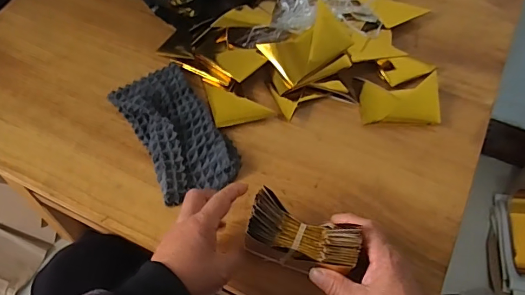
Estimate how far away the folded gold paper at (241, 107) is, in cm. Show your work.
Edges: (203, 84), (273, 115)
Physical size ≈ 9.8 cm
Size in pixels = sqrt((273 - 203)^2 + (115 - 84)^2) = 77 px
Focal length ≈ 420 px
Depth = focal length * physical size / size in pixels = 420 * 9.8 / 77 = 53.5 cm
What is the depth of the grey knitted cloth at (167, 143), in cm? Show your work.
Edges: (155, 70), (219, 189)
Physical size ≈ 16.2 cm
Size in pixels = sqrt((219 - 155)^2 + (189 - 70)^2) = 135 px
Depth = focal length * physical size / size in pixels = 420 * 16.2 / 135 = 50.4 cm
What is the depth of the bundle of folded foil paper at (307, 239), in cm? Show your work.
Edges: (249, 216), (365, 266)
Physical size ≈ 12.3 cm
Size in pixels = sqrt((365 - 249)^2 + (266 - 216)^2) = 126 px
Depth = focal length * physical size / size in pixels = 420 * 12.3 / 126 = 41.0 cm
